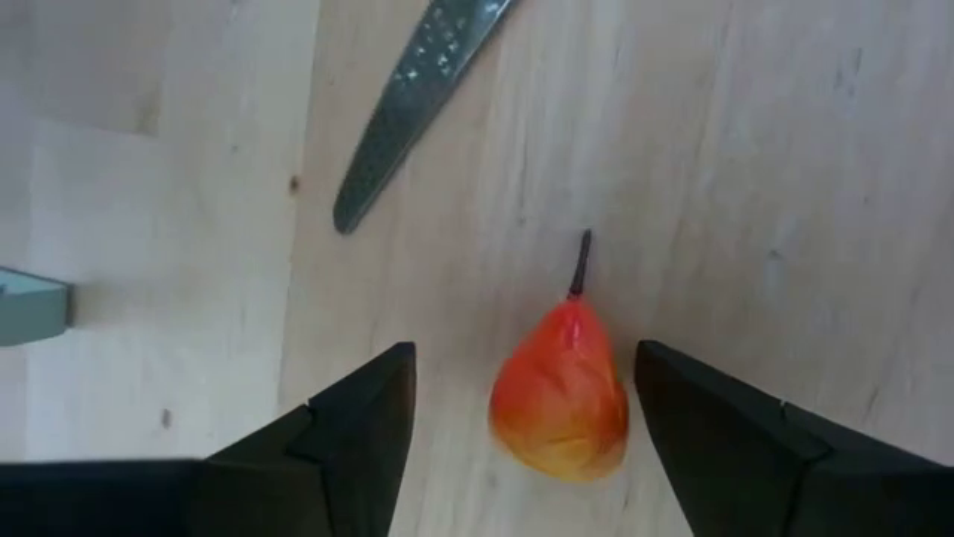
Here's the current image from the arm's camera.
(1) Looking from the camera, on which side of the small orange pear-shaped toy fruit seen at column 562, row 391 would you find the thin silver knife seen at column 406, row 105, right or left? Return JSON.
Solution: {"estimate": "left"}
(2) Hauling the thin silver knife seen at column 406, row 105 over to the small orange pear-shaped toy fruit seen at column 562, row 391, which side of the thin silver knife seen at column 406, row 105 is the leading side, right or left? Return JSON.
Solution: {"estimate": "right"}
